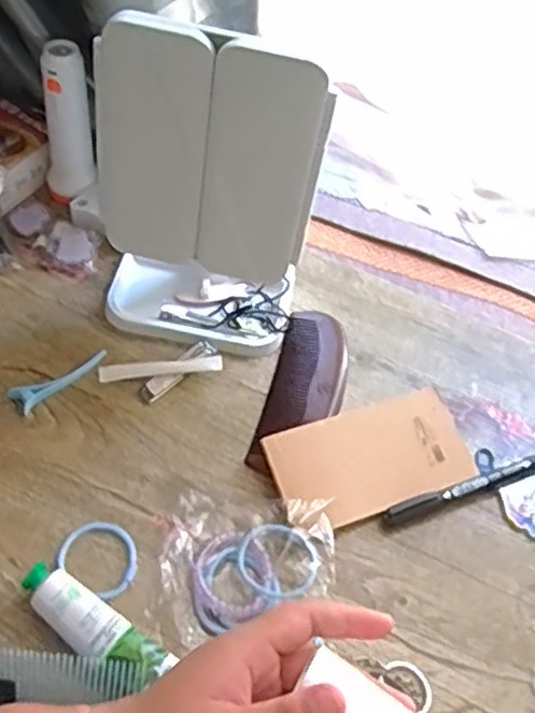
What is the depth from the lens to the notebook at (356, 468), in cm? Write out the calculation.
Edges: (277, 492), (458, 431)
True span across the line of sight ≈ 12.9 cm
Span in the image = √((458 - 277)² + (492 - 431)²) = 191 px
Focal length ≈ 720 px
Distance = focal length · true span / span in the image = 720 · 12.9 / 191 = 48.6 cm
